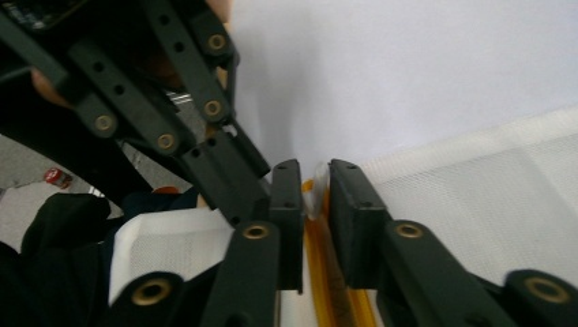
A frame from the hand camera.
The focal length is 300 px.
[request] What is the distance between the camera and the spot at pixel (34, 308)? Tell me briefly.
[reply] 22.0 centimeters, roughly.
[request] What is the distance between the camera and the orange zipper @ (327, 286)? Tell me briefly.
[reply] 9.1 centimeters, roughly.
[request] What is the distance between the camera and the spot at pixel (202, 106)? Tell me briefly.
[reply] 9.9 centimeters, roughly.
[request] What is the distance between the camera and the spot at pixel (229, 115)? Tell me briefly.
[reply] 10.1 centimeters, roughly.
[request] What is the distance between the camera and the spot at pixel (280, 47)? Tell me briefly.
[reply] 18.5 centimeters, roughly.
